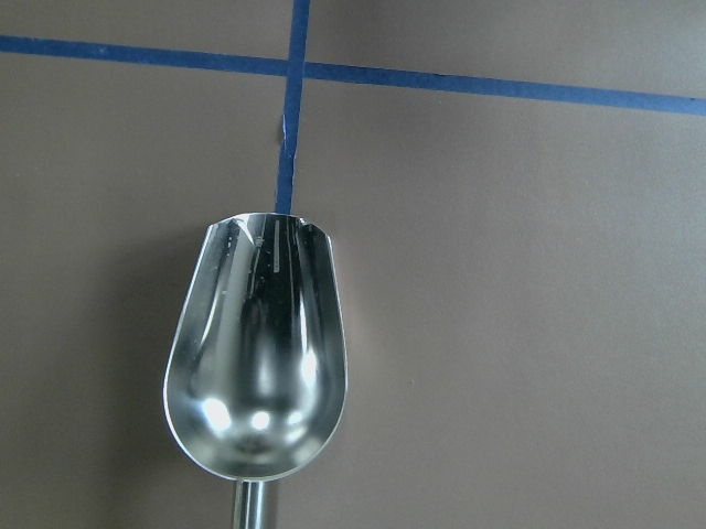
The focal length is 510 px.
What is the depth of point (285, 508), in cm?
31.6
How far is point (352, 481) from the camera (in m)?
0.316
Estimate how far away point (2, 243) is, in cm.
31.3
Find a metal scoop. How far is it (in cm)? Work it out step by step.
Position in the image: (256, 382)
Opposite edges: (230, 478), (299, 218)
Apparent span = √((299 − 230)² + (478 − 218)²) = 269 px
Actual span ≈ 14.9 cm
Distance from the camera = focal length × actual span ÷ apparent span = 510 × 14.9 ÷ 269 = 28.2 cm
